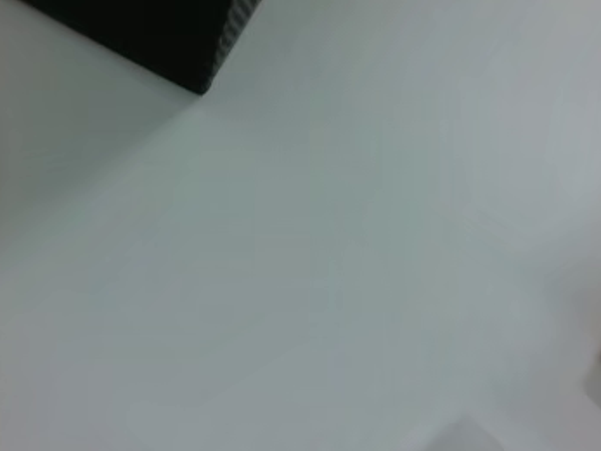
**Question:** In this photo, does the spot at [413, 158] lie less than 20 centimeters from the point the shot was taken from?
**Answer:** No

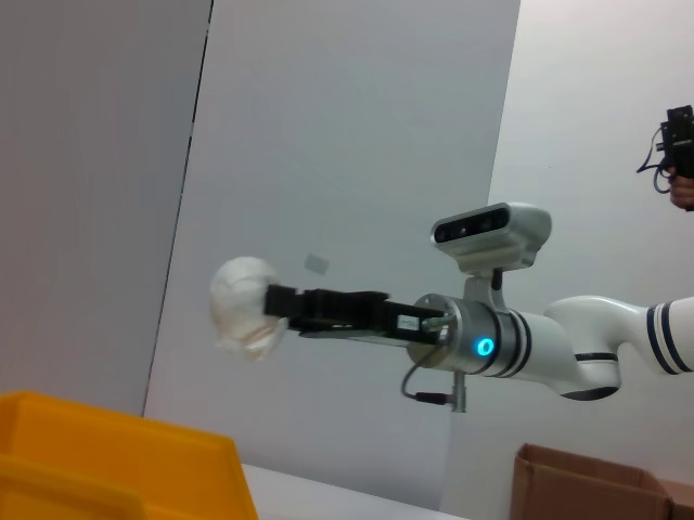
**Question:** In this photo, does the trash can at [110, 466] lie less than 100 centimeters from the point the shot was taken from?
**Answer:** Yes

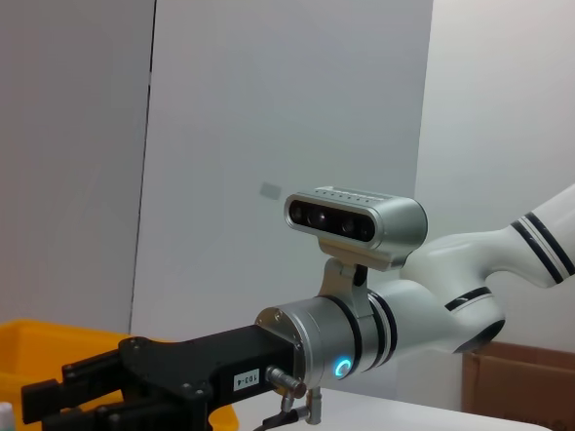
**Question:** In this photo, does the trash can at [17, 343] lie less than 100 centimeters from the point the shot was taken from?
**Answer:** Yes

